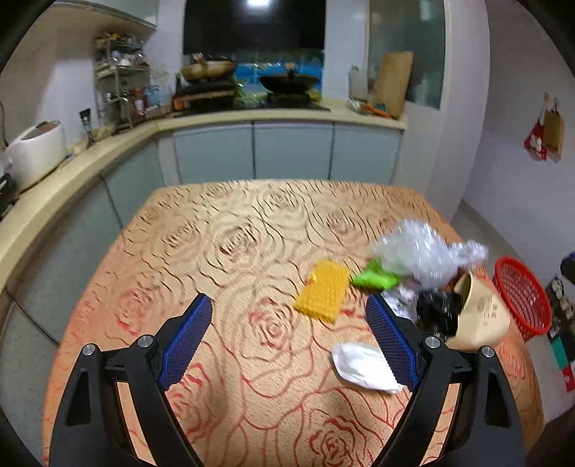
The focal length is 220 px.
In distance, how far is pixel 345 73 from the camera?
1151 millimetres

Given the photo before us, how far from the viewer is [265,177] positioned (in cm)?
100.7

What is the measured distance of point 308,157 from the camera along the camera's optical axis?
3.203 ft

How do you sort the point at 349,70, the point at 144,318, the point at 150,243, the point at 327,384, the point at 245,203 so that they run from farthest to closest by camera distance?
1. the point at 349,70
2. the point at 245,203
3. the point at 150,243
4. the point at 144,318
5. the point at 327,384

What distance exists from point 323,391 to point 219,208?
0.336 metres

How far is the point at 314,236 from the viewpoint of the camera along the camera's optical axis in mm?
335

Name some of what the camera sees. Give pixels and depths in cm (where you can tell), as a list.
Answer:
- green wrapper (376, 278): 23.2 cm
- crumpled clear plastic bag (419, 251)
- yellow sponge (322, 290): 23.8 cm
- tan paper cup (482, 316)
- desk (234, 251): 30.5 cm
- white tissue (359, 366): 16.0 cm

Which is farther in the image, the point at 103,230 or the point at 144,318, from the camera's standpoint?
the point at 103,230

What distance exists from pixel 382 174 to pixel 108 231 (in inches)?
48.25

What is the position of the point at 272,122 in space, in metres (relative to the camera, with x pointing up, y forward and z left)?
(0.494, 0.852, 0.062)

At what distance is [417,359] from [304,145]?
0.989 m

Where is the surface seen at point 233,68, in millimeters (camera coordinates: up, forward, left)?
(867, 863, 274)

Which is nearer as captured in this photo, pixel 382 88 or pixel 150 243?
pixel 150 243

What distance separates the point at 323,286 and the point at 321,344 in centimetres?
6.7

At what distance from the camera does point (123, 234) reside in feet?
1.075

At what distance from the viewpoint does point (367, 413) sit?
143 millimetres

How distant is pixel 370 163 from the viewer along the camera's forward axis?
103.2cm

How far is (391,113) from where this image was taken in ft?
3.002
